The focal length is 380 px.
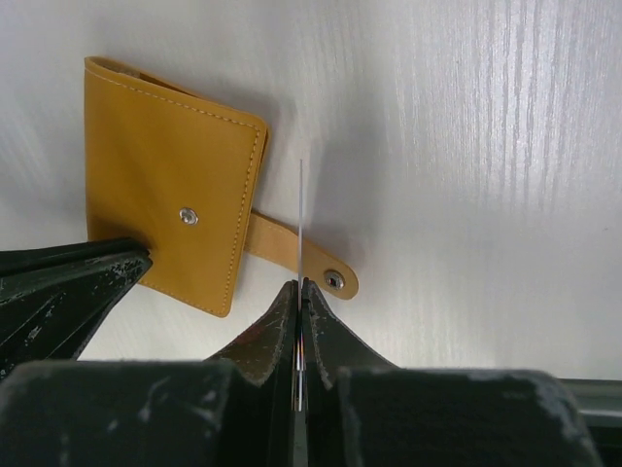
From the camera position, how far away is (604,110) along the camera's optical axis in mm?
123

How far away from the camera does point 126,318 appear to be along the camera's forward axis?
227 millimetres

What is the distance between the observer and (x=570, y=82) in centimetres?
12.1

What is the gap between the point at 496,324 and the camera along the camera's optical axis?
0.171 m

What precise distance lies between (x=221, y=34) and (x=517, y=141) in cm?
11.4

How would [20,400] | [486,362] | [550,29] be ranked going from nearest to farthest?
[20,400]
[550,29]
[486,362]

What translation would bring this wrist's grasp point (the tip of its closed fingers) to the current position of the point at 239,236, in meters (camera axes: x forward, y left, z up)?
(0.014, 0.027, 0.020)

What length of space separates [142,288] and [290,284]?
115 mm

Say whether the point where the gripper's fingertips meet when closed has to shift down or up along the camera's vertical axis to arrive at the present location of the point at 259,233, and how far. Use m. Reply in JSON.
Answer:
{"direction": "up", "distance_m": 0.021}

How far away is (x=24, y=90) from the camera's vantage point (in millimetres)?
169

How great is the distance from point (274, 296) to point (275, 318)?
0.091 m

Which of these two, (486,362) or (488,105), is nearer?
(488,105)

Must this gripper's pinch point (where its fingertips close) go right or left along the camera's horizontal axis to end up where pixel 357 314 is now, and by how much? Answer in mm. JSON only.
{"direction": "right", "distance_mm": 26}

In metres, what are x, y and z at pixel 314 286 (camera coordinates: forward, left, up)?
(0.134, -0.001, -0.017)

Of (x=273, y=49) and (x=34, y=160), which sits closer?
(x=273, y=49)

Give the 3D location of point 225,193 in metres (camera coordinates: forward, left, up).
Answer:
(0.151, 0.034, 0.017)

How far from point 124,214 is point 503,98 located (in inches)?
6.28

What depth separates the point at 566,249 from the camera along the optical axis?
0.483 ft

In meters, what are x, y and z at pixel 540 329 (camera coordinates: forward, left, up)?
(0.167, -0.102, -0.041)

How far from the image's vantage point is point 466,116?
13.3 cm

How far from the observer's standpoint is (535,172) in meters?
0.137

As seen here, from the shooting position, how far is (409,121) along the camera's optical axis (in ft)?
0.454

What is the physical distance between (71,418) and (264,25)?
13.7 centimetres

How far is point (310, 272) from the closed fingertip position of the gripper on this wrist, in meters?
0.028

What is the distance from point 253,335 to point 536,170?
116 millimetres

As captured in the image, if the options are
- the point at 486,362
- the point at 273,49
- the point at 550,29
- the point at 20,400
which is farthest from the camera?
the point at 486,362
